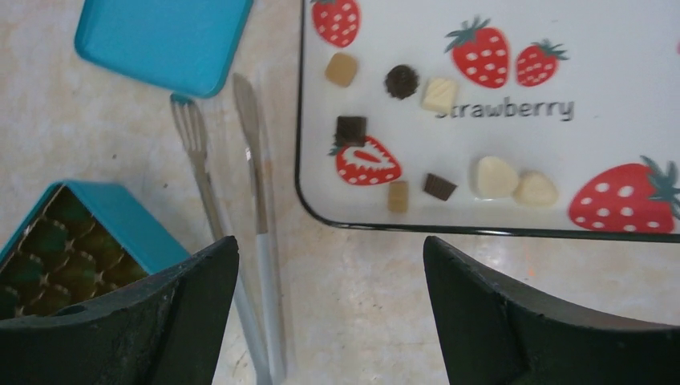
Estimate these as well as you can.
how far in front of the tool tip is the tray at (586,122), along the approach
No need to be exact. Estimated 6 in.
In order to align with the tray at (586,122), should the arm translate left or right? Hmm, right.
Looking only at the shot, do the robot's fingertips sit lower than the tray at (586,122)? Yes.
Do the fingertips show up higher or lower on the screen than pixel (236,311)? The fingertips are higher in the photo.
